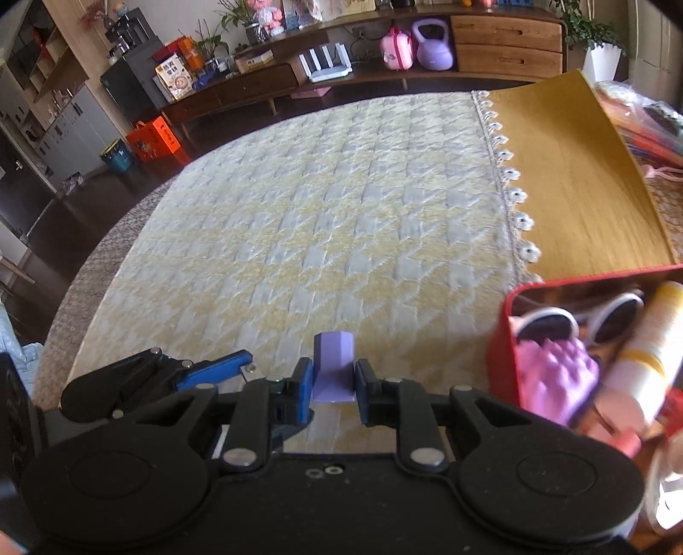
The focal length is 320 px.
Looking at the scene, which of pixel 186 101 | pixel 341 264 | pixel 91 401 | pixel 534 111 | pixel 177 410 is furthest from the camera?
pixel 186 101

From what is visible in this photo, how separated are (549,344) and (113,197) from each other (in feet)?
9.385

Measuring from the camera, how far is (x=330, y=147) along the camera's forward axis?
398mm

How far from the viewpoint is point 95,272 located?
461 millimetres

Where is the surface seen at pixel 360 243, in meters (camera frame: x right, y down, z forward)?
(0.023, -0.044, 0.289)

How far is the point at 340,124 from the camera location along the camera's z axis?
0.428 m

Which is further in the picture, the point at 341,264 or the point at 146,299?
the point at 146,299

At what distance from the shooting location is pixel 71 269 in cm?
171.7

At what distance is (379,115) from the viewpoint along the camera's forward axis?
1.362 feet

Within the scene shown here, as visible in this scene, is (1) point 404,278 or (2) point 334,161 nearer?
(1) point 404,278

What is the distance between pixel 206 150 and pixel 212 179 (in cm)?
166.3

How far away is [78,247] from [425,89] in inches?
103.25

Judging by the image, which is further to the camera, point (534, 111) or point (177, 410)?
point (534, 111)

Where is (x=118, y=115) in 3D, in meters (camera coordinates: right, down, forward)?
(-1.954, -1.578, 2.036)

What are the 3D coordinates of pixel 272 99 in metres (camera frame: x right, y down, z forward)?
(-0.395, -1.210, 1.718)

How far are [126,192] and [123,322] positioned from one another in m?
2.255

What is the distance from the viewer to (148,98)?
1753 mm

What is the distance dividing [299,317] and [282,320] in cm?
1.5

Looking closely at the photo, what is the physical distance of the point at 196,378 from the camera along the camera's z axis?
0.189 meters

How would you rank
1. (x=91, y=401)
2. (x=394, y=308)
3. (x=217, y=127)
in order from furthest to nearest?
1. (x=217, y=127)
2. (x=394, y=308)
3. (x=91, y=401)

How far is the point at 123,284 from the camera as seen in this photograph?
1.283 ft

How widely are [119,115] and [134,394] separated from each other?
10.138ft

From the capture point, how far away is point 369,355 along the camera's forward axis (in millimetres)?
228
